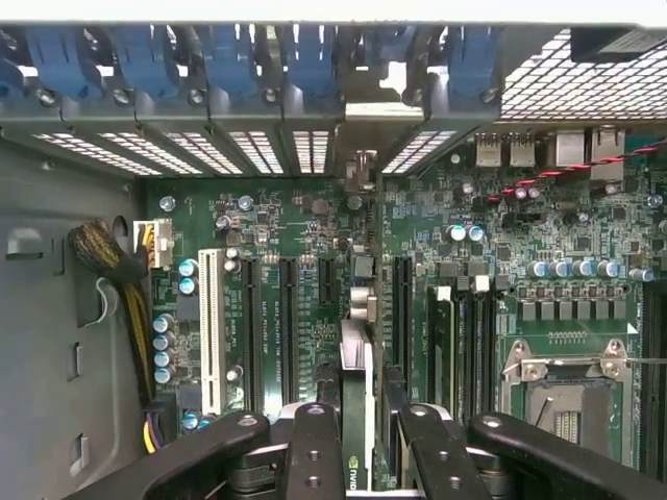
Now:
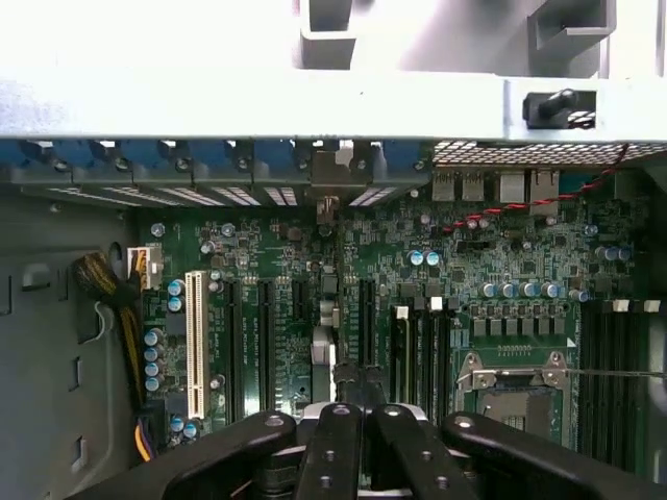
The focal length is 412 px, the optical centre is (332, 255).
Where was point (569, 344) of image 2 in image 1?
[630, 330]
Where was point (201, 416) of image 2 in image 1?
[217, 411]
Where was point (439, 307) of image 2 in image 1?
[485, 288]
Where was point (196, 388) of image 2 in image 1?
[211, 379]
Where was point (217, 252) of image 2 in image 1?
[233, 228]
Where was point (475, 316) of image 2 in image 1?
[523, 298]
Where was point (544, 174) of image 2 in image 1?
[607, 133]
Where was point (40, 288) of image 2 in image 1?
[29, 257]
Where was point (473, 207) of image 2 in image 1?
[521, 176]
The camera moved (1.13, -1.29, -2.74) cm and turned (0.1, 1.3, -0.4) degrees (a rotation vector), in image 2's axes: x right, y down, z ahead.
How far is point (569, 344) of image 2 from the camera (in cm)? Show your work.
Same point in image 1: (630, 330)
Lens distortion: small
Corrected for the turn = (630, 330) rotated by (-0.1, -1.3, 0.4) degrees = (616, 332)
Parallax in x = 616 − 569 = 47 px
Pixels from centre = 616 − 332 = 284 px
Depth = (focal length × move right − pixels from centre × move ahead) ÷ parallax = (412 × 1.13 − 284 × (-2.74)) ÷ 47 = (465.56 − (-778.16)) ÷ 47 = 1243.72 ÷ 47 = 26.5 cm
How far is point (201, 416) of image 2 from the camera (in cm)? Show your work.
Same point in image 1: (217, 411)
Lens distortion: small
Corrected for the turn = (217, 411) rotated by (-0.1, -1.3, 0.4) degrees = (206, 412)
Parallax in x = 206 − 201 = 5 px, too small to triangulate
Estimated depth ≈ 23.7 cm
